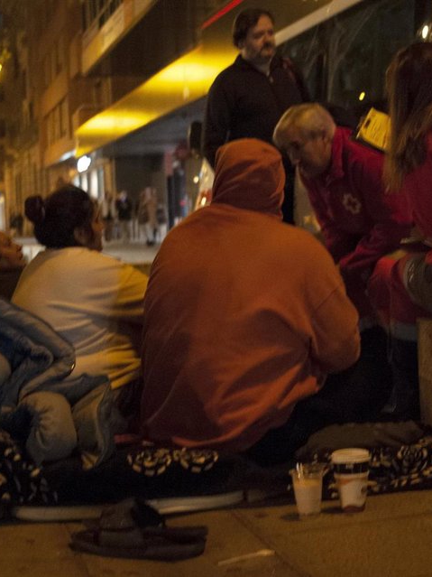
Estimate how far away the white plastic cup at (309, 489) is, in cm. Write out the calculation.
Edges: (306, 463), (309, 516)
Physical size ~ 19.6 cm
Size in pixels = sqrt((309 - 306)**2 + (516 - 463)**2) = 53 px
Focal length ~ 1160 px
Depth = focal length * physical size / size in pixels = 1160 * 19.6 / 53 = 429.0 cm
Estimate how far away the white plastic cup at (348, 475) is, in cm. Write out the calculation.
Edges: (350, 448), (350, 511)
Physical size ~ 23.1 cm
Size in pixels = 511 - 448 = 63 px
Depth = focal length * physical size / size in pixels = 1160 * 23.1 / 63 = 425.3 cm
